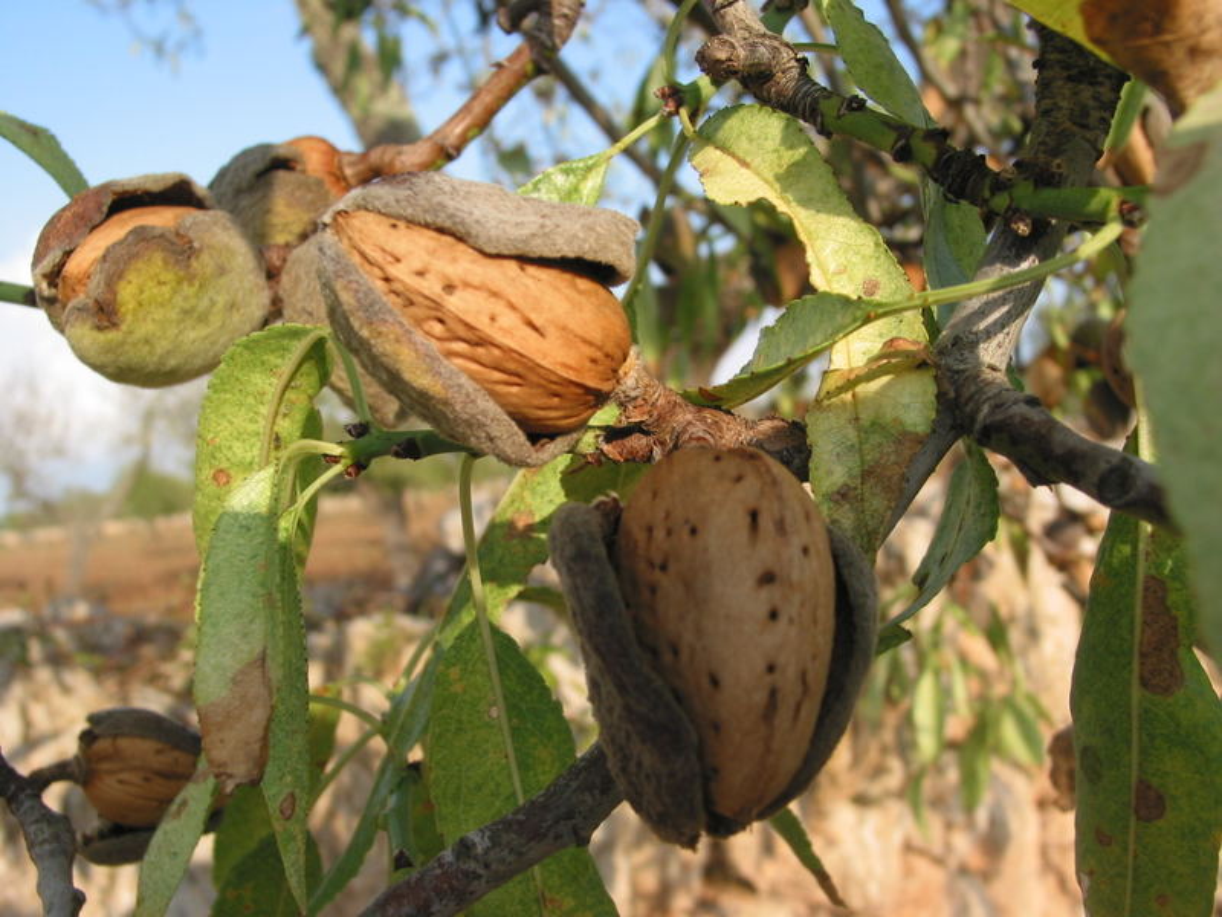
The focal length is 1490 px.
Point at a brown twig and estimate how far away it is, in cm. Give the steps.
Pixel: (692, 427)
Edges: (620, 413), (810, 450)
Size in the image = sqrt((810 - 620)^2 + (450 - 413)^2) = 194 px
Actual size: about 2.1 cm
Depth = focal length * actual size / size in the image = 1490 * 2.1 / 194 = 16.1 cm
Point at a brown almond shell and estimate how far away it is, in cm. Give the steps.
Pixel: (656, 709)
Edges: (582, 648), (845, 728)
Size in the image = sqrt((845 - 582)^2 + (728 - 648)^2) = 275 px
Actual size: about 2.4 cm
Depth = focal length * actual size / size in the image = 1490 * 2.4 / 275 = 13.0 cm
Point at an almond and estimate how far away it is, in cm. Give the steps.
Pixel: (733, 615)
Edges: (706, 450), (764, 810)
Size in the image = sqrt((764 - 706)^2 + (810 - 450)^2) = 365 px
Actual size: about 3.3 cm
Depth = focal length * actual size / size in the image = 1490 * 3.3 / 365 = 13.5 cm
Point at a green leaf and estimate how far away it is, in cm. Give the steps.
Pixel: (851, 271)
Edges: (756, 106), (888, 524)
Size in the image = sqrt((888 - 756)^2 + (524 - 106)^2) = 438 px
Actual size: about 4.9 cm
Depth = focal length * actual size / size in the image = 1490 * 4.9 / 438 = 16.7 cm
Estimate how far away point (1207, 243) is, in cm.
10.3
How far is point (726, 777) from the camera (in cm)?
13.4
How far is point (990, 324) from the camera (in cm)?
16.3
